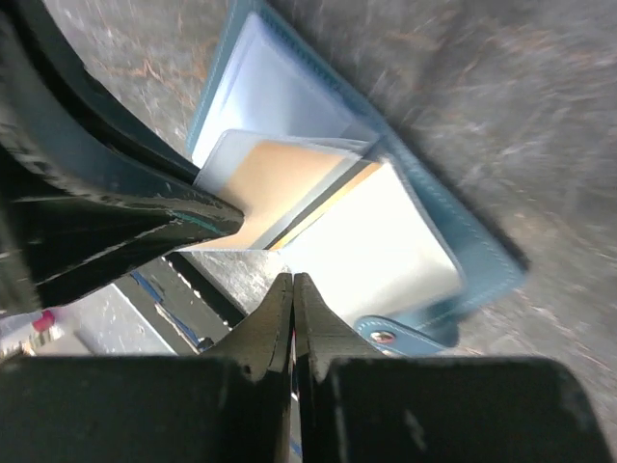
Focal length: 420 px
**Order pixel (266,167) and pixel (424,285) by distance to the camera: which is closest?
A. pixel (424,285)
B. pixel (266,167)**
B

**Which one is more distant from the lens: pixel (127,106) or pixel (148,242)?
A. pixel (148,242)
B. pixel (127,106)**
B

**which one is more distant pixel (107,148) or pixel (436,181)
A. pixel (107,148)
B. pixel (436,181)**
B

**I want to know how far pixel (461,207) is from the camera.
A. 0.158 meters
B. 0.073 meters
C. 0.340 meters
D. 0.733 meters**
A

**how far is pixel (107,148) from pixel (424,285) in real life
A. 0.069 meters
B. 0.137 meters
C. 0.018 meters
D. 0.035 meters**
B

